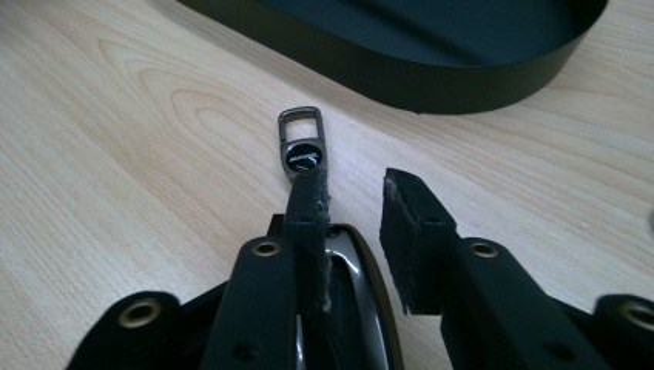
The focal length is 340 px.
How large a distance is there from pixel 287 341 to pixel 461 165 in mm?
124

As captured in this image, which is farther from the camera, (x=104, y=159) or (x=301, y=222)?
(x=104, y=159)

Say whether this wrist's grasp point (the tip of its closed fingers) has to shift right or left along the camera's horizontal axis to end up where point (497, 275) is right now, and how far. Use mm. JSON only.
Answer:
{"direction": "right", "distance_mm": 23}

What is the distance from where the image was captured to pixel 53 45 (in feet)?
0.68

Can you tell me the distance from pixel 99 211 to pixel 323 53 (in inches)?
5.00

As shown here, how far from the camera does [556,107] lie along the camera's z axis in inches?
6.36

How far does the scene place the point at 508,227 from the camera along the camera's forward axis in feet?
0.44

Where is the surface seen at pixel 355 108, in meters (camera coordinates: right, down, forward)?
(0.015, -0.038, 0.168)

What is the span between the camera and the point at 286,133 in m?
0.16

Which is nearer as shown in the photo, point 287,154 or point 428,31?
point 287,154

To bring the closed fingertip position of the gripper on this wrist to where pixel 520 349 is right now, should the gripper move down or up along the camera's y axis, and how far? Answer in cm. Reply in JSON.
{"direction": "down", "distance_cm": 1.6}

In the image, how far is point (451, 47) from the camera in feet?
0.60

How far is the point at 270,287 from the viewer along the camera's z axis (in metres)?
0.06

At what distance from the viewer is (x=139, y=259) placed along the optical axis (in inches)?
5.37

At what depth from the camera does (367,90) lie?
166 mm

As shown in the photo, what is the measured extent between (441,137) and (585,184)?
2.43 inches

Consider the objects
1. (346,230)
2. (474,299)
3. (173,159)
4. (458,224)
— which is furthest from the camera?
(173,159)

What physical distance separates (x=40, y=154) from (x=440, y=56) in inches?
8.31

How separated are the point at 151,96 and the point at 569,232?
0.683 ft

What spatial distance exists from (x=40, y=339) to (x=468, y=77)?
0.640ft

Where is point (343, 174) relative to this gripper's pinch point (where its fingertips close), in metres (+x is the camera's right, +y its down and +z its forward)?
(-0.001, -0.011, 0.038)

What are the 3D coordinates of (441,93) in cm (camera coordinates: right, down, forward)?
(5.2, -4.1, 15.0)

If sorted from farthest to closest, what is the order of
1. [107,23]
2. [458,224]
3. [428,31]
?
[107,23]
[428,31]
[458,224]

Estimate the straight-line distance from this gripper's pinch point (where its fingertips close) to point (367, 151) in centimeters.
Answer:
4.9

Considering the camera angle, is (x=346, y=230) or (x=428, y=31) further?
(x=428, y=31)

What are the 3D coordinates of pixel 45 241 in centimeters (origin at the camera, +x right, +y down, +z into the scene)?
(-12.1, 2.4, 14.3)

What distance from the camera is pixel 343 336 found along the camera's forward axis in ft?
0.28
